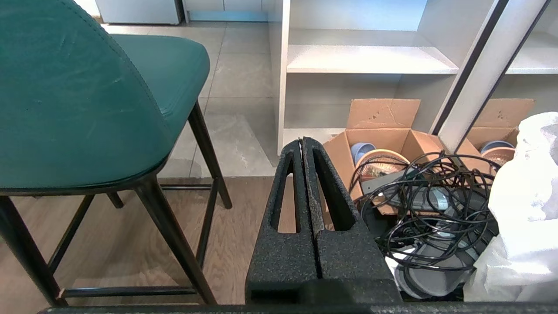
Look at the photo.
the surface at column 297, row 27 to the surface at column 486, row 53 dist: 0.645 metres
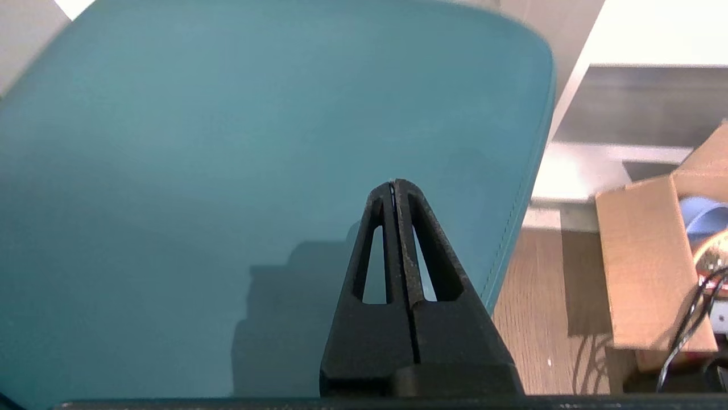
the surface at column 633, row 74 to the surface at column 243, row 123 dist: 0.980 metres
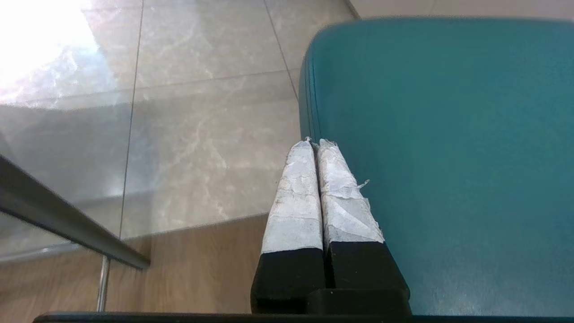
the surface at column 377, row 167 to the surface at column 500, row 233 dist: 0.091 metres
